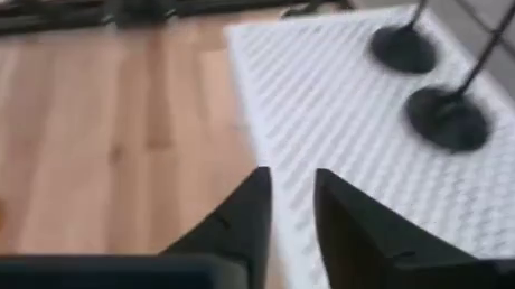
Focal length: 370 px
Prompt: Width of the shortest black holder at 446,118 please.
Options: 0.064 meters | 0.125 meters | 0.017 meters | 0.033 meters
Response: 0.064 meters

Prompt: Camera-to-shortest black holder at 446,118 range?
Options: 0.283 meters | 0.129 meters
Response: 0.283 meters

